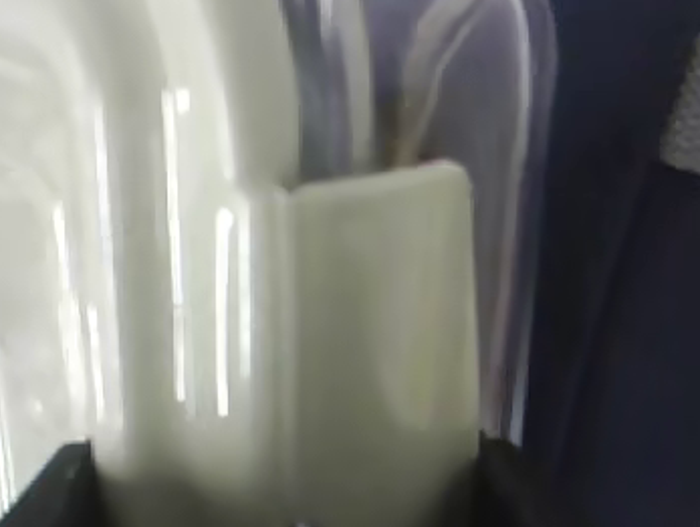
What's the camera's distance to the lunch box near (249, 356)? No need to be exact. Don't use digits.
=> eighty-five millimetres
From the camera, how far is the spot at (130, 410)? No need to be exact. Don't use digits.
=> ninety-five millimetres
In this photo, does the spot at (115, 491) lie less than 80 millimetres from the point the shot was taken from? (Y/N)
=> N
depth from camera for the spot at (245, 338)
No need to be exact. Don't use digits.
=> eighty-four millimetres
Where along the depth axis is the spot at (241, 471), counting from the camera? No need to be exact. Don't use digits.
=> eighty-eight millimetres
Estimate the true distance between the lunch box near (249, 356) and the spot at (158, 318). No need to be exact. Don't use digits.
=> eleven millimetres
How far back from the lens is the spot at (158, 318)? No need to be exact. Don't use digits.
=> ninety millimetres
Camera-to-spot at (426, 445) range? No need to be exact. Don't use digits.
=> ninety-five millimetres
